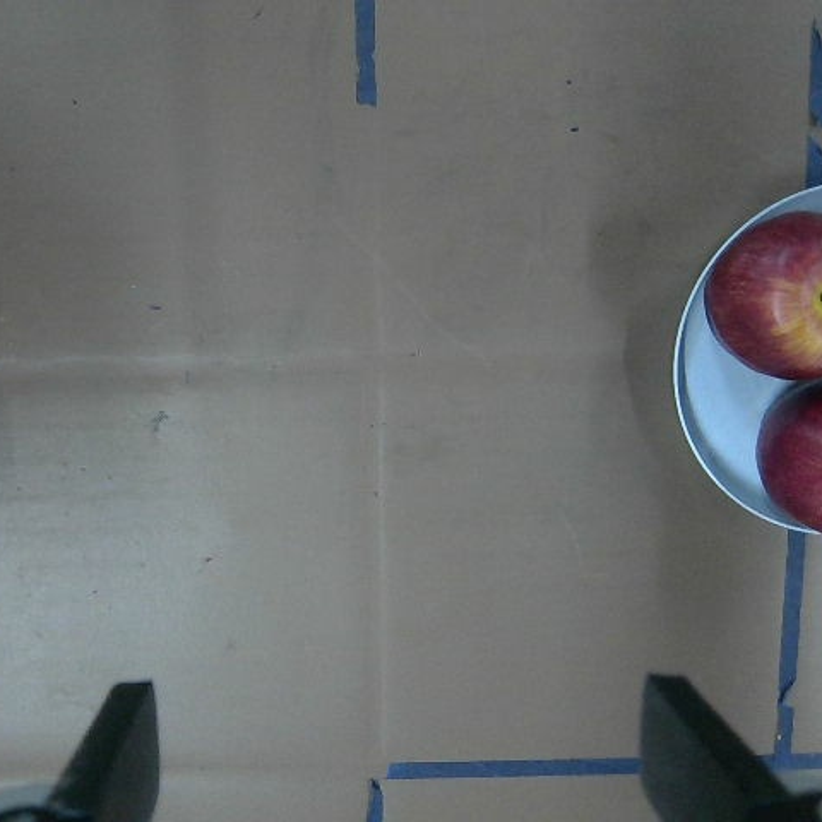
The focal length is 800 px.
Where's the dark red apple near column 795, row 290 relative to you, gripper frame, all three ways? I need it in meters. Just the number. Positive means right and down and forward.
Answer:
(0.189, -0.092, 0.203)
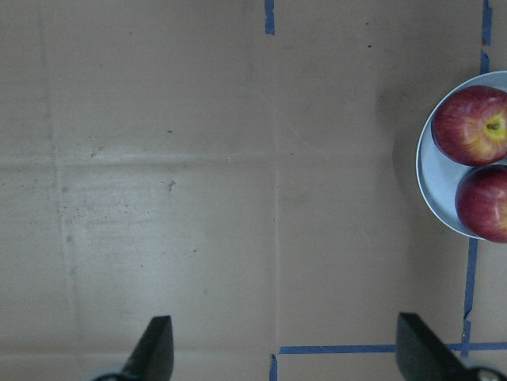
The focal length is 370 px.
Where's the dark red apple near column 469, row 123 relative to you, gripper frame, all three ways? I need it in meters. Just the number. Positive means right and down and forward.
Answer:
(0.185, -0.102, 0.193)
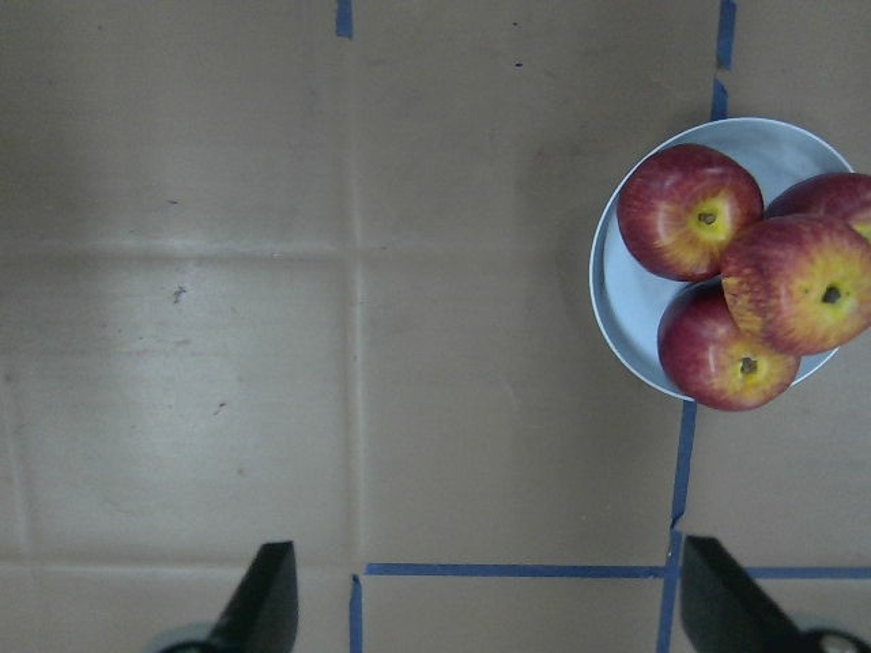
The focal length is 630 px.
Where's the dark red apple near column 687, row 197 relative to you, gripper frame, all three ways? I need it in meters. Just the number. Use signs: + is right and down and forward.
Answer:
(0.120, -0.109, 0.191)
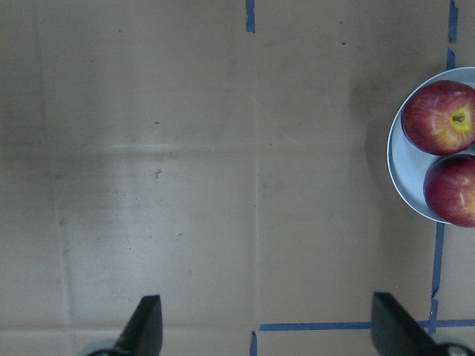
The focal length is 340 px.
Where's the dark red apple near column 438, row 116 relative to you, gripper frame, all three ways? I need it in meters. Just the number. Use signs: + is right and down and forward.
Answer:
(0.184, -0.100, 0.194)
